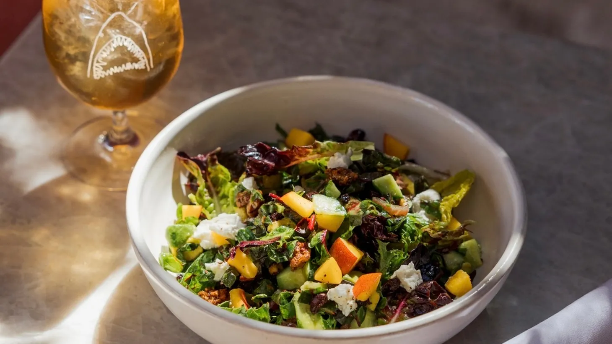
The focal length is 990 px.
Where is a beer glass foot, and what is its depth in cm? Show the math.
Location: (106, 153)
Endpoints: (66, 169), (161, 129)
Size in pixels = sqrt((161 - 66)^2 + (169 - 129)^2) = 103 px
True size: about 7.1 cm
Depth = focal length * true size / size in pixels = 990 * 7.1 / 103 = 68.2 cm
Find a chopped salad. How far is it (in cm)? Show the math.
Location: (320, 232)
Endpoints: (171, 225), (475, 239)
Size in pixels = sqrt((475 - 171)^2 + (239 - 225)^2) = 304 px
True size: about 17.6 cm
Depth = focal length * true size / size in pixels = 990 * 17.6 / 304 = 57.3 cm
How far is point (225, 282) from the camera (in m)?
0.548
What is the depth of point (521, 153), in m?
0.705
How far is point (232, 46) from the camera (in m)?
0.799
